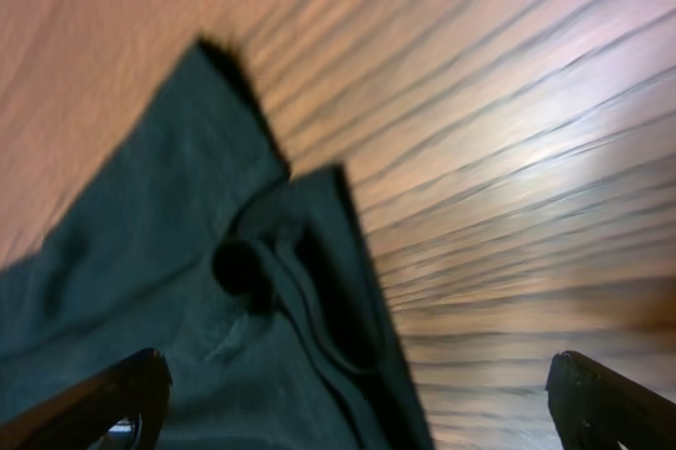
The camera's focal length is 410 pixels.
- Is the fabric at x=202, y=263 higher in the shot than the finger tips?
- Yes.
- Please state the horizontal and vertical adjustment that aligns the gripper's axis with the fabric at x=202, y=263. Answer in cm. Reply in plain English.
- To line the gripper up with the fabric at x=202, y=263 in its own frame, it should move 7.7 cm to the left and 2.9 cm down.
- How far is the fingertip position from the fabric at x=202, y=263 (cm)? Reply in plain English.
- The fabric is located 12.9 cm from the end effector's fingertips.
